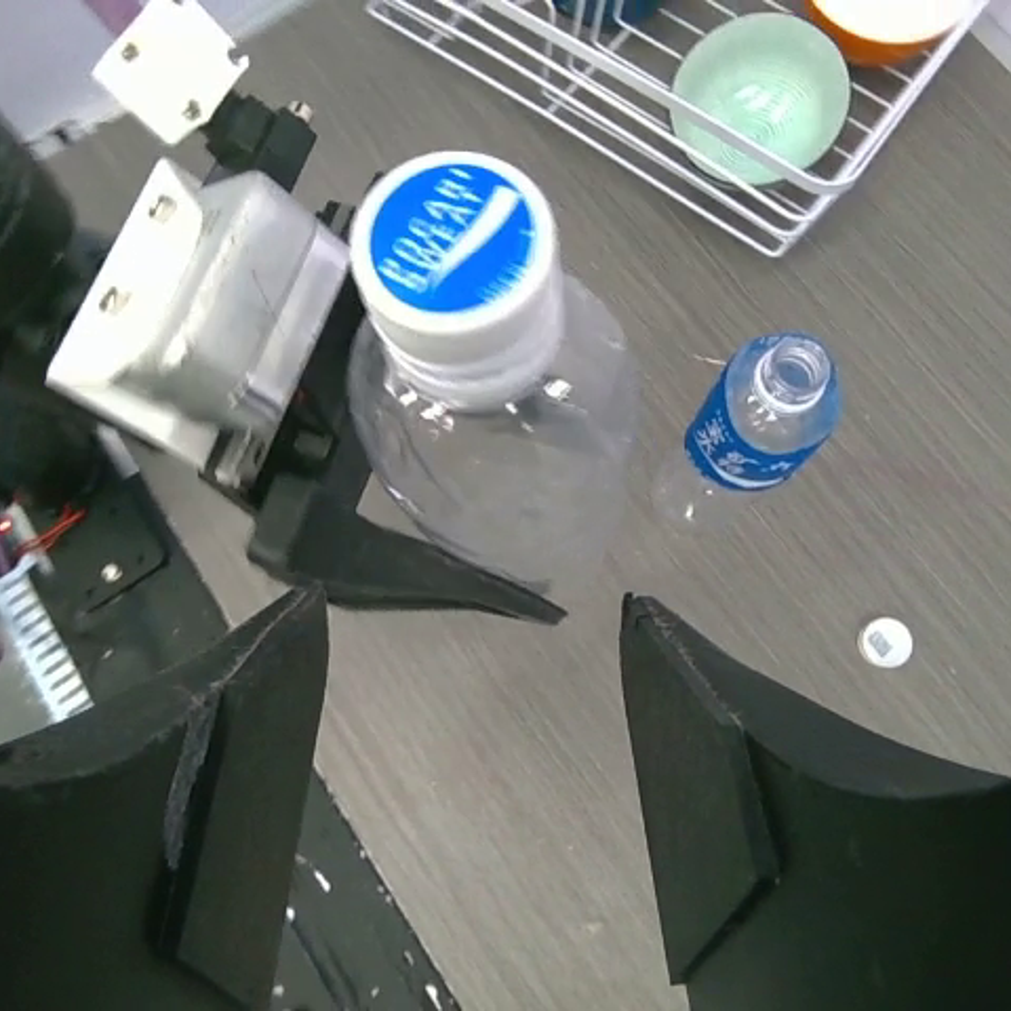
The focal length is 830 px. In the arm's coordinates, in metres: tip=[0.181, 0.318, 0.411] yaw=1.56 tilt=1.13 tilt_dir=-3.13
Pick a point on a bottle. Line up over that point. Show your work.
Bottle: at (491, 367)
Going straight down, the gripper lands at: (507, 690)
Error right in the image ≈ 0.005 m
Error up in the image ≈ 0.030 m
Image right, in the arm's axes = (cos(yaw), sin(yaw)) = (cos(1.56), sin(1.56)) = (0.011, 1.000)
Image up, in the arm's axes = (-sin(yaw), cos(yaw)) = (-1.000, 0.011)
Move = error right × image right + error up × image up = 0.005 × (0.011, 1.000) + 0.030 × (-1.000, 0.011) = (-0.030, 0.005) m
Goal = tip + move = (0.181, 0.318) + (-0.030, 0.005) = (0.151, 0.323) m
Length of the move = √((-0.030)² + 0.005²) = 0.030 m
Lined up to begin with (within 0.02 m)? 0.030 ≥ 0.02, so no
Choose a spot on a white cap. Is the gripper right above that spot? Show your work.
White cap: at (453, 243)
Going straight down, the gripper lands at: (507, 690)
Error right in the image ≈ 0.000 m
Error up in the image ≈ 0.043 m
Image right, in the arm's axes = (cos(yaw), sin(yaw)) = (cos(1.56), sin(1.56)) = (0.011, 1.000)
Image up, in the arm's axes = (-sin(yaw), cos(yaw)) = (-1.000, 0.011)
Move = error right × image right + error up × image up = 0.000 × (0.011, 1.000) + 0.043 × (-1.000, 0.011) = (-0.043, 0.000) m
Goal = tip + move = (0.181, 0.318) + (-0.043, 0.000) = (0.138, 0.318) m
Length of the move = √((-0.043)² + 0.000²) = 0.043 m
Lined up (within 0.02 m)? 0.043 ≥ 0.02, so no
